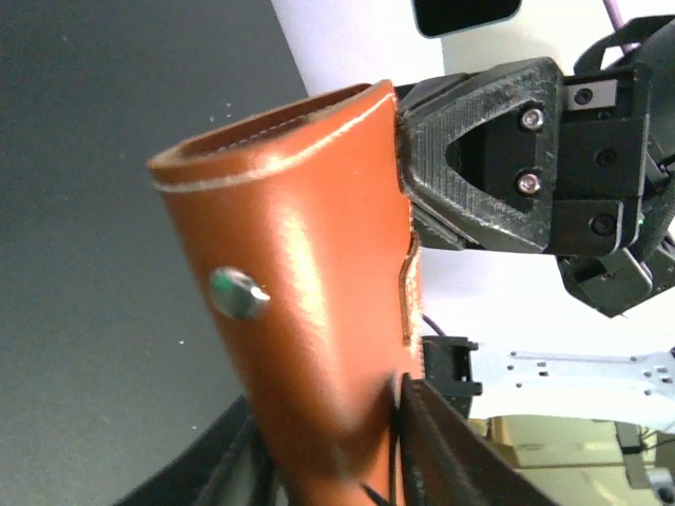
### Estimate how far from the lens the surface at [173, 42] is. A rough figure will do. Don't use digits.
Fifteen inches

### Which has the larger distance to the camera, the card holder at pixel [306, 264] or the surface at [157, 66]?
The surface at [157, 66]

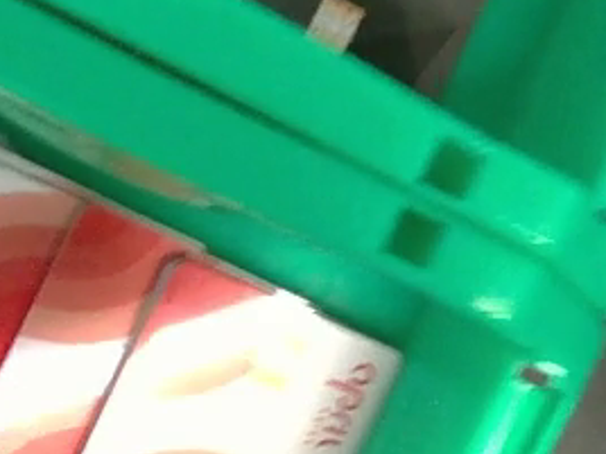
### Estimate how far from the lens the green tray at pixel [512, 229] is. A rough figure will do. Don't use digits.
Five inches

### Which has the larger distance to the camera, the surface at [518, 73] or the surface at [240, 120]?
The surface at [518, 73]

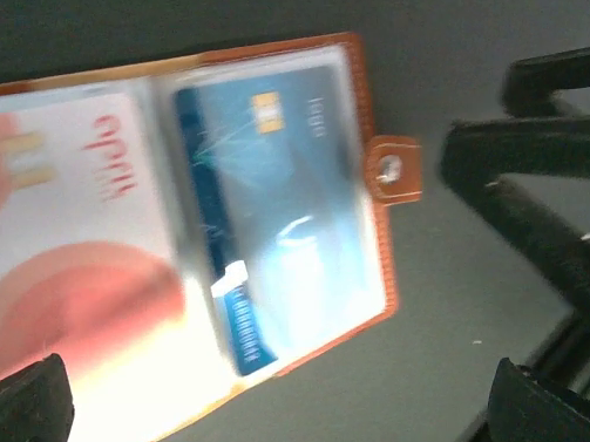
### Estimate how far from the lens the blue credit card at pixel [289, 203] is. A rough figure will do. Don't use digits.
Five inches

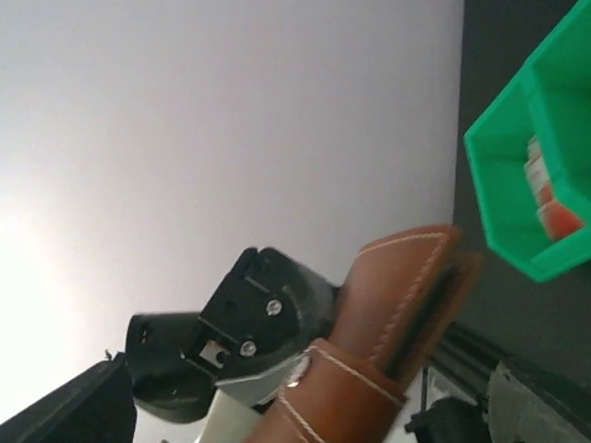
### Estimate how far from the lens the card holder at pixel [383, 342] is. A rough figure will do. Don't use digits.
Five inches

